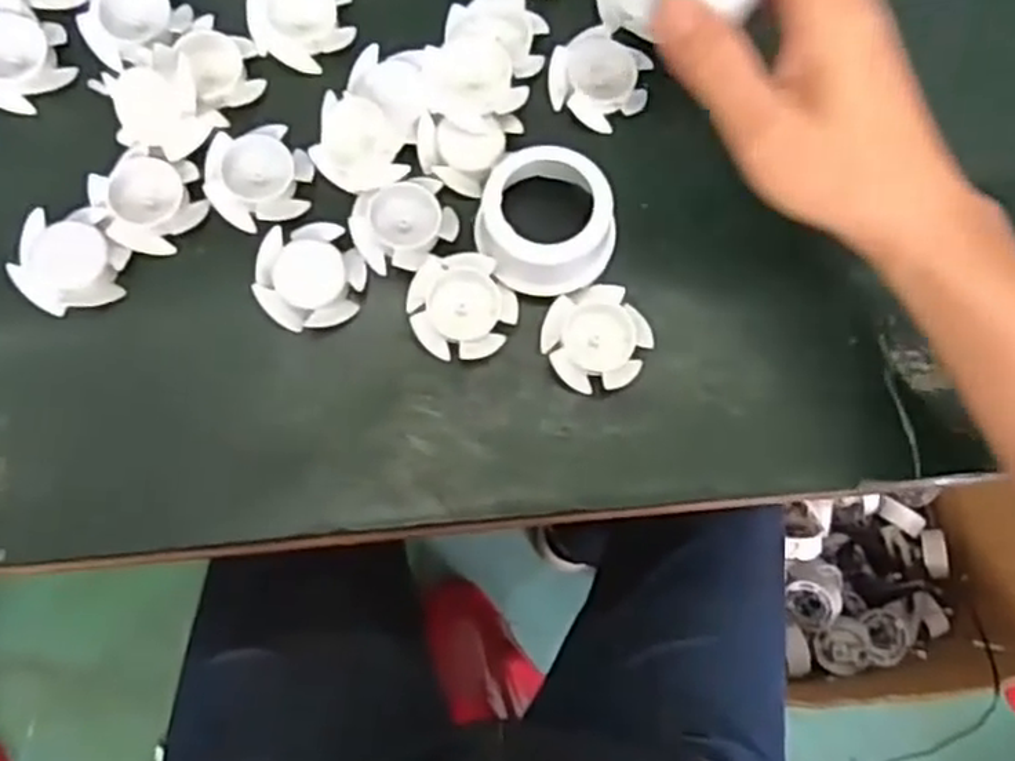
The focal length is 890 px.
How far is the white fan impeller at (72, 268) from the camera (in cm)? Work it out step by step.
Endpoints: (6, 271), (116, 271)
Actual size ≈ 4.2 cm
Size in the image = 116 - 6 = 110 px
Depth = focal length * actual size / size in the image = 890 * 4.2 / 110 = 34.0 cm
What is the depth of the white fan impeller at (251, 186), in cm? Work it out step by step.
Endpoints: (203, 173), (314, 173)
Actual size ≈ 4.3 cm
Size in the image = 314 - 203 = 111 px
Depth = focal length * actual size / size in the image = 890 * 4.3 / 111 = 34.5 cm
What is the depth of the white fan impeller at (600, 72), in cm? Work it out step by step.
Endpoints: (602, 25), (602, 134)
Actual size ≈ 4.5 cm
Size in the image = 134 - 25 = 109 px
Depth = focal length * actual size / size in the image = 890 * 4.5 / 109 = 36.7 cm
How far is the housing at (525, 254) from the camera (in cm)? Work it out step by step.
Endpoints: (545, 145), (545, 297)
Actual size ≈ 5.8 cm
Size in the image = 297 - 145 = 152 px
Depth = focal length * actual size / size in the image = 890 * 5.8 / 152 = 34.0 cm
